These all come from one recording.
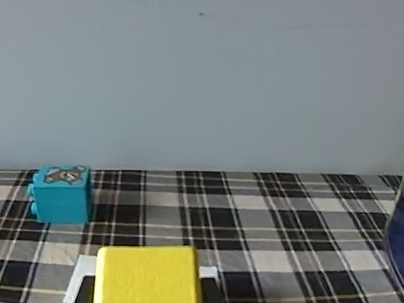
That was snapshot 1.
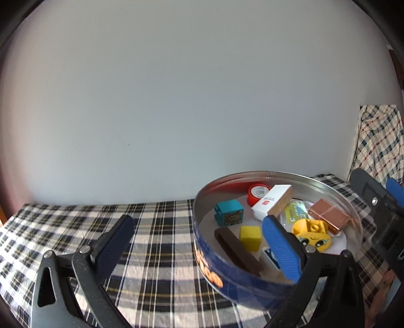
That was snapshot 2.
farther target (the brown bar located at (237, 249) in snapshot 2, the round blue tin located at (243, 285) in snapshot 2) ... The brown bar
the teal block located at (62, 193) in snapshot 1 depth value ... 262 millimeters
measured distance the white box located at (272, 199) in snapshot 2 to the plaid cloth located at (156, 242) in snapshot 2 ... 204 millimeters
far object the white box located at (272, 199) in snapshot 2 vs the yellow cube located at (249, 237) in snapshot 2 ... The white box
